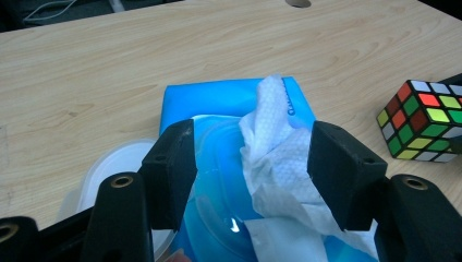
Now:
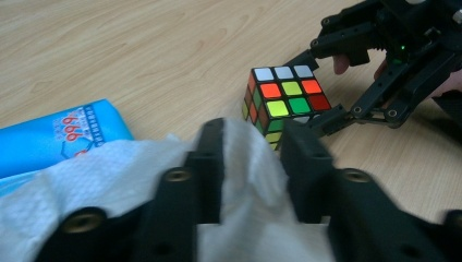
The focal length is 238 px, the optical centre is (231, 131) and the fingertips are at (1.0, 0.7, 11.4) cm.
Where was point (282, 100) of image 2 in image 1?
[442, 110]
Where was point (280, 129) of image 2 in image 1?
[434, 135]
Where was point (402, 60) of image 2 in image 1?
out of view
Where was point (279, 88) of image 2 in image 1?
[437, 100]
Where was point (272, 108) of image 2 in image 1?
[433, 114]
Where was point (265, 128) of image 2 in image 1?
[417, 131]
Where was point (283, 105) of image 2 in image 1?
[443, 113]
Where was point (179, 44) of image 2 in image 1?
[316, 55]
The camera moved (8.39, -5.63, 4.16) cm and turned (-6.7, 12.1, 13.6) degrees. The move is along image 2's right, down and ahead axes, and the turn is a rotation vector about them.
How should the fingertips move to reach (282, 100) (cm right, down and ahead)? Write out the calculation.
Same point in image 1: (442, 110)
Lens distortion: small
Corrected for the turn = (442, 110) rotated by (6.7, -12.1, -13.6) degrees = (358, 48)
Disparity in x = 358 - 282 = 76 px
Pixels from centre = 358 - 231 = 127 px
Depth = (focal length × move right - pixels from centre × move ahead) / disparity = (238 × 8.39 - 127 × 4.16) / 76 = (1996.82 - 528.32) / 76 = 1468.5 / 76 = 19.3 cm
Right of the camera = (x - centre x) × depth / focal length = (282 - 231) × 19.3 / 238 = 4.1 cm
Down from the camera = (y - centre y) × depth / focal length = (100 - 131) × 19.3 / 238 = -2.5 cm
Offset = (right, down, depth) - fingertips = (4.1, -2.5, 19.3) - (1.0, 0.7, 11.4) = (3.1, -3.2, 7.9) cm
Between the fingers? no
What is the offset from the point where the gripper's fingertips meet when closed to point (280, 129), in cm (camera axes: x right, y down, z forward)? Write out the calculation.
Same point in image 1: (434, 135)
Lens distortion: small
Corrected for the turn = (434, 135) rotated by (6.7, -12.1, -13.6) degrees = (355, 72)
Disparity in x = 355 - 280 = 75 px
Pixels from centre = 355 - 231 = 124 px
Depth = (focal length × move right - pixels from centre × move ahead) / disparity = (238 × 8.39 - 124 × 4.16) / 75 = (1996.82 - 515.84) / 75 = 1480.98 / 75 = 19.7 cm
Right of the camera = (x - centre x) × depth / focal length = (280 - 231) × 19.7 / 238 = 4.1 cm
Down from the camera = (y - centre y) × depth / focal length = (129 - 131) × 19.7 / 238 = -0.2 cm
Offset = (right, down, depth) - fingertips = (4.1, -0.2, 19.7) - (1.0, 0.7, 11.4) = (3.1, -0.9, 8.3) cm
Between the fingers? no
